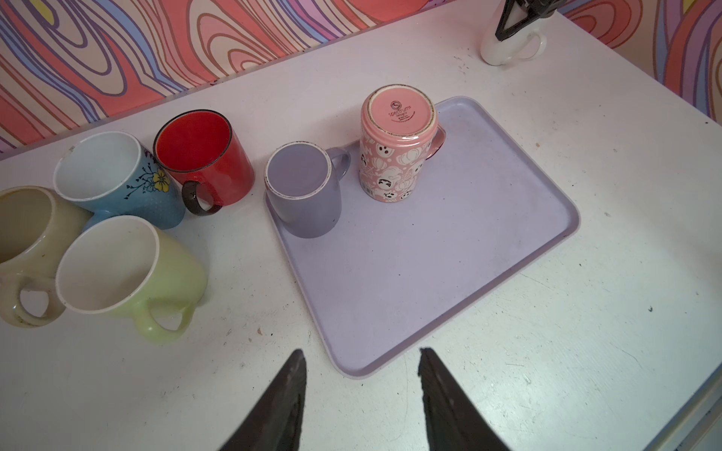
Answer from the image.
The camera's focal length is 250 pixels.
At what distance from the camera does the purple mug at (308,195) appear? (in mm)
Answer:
approximately 266 mm
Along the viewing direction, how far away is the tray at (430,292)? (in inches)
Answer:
approximately 12.3 in
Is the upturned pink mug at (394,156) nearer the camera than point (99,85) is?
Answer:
yep
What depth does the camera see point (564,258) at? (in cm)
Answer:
approximately 33.6 cm
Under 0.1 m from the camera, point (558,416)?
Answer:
nope
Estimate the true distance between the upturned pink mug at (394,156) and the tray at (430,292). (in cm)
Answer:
approximately 16.1 cm
